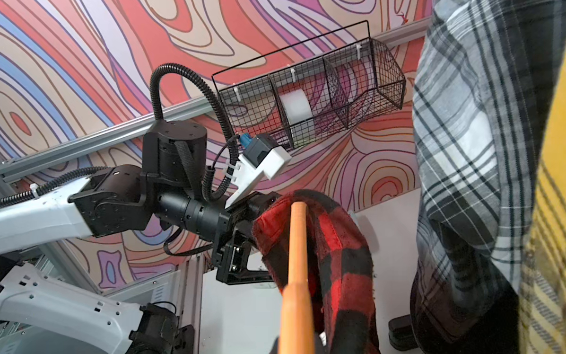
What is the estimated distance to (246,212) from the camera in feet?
1.32

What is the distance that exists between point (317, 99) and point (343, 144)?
0.14 meters

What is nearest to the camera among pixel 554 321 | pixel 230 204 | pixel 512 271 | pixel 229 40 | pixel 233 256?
pixel 554 321

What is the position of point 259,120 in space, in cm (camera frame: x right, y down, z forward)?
(-5.2, -12.1, 72.9)

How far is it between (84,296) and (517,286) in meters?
0.56

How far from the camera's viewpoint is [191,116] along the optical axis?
70.5cm

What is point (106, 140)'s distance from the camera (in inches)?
27.63

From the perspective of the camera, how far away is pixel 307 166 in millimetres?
833

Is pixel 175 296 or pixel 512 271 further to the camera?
pixel 175 296

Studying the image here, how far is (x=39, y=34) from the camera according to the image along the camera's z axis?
2.020ft

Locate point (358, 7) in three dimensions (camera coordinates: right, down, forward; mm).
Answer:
(169, -351, 689)

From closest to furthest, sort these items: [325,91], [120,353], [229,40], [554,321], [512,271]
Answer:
[554,321] → [512,271] → [120,353] → [229,40] → [325,91]

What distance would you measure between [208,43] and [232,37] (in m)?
0.05

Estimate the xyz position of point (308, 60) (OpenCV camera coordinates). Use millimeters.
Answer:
(55, -235, 683)

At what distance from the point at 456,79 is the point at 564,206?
109mm

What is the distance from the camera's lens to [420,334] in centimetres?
32.5

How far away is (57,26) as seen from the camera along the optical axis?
2.017ft

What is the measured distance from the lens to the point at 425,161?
0.692 feet

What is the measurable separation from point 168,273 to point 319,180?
46.7cm

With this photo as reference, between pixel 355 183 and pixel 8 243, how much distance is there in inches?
28.21

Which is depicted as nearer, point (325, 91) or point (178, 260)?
point (325, 91)

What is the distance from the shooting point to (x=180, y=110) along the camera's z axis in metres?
0.69

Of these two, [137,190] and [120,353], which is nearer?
[137,190]
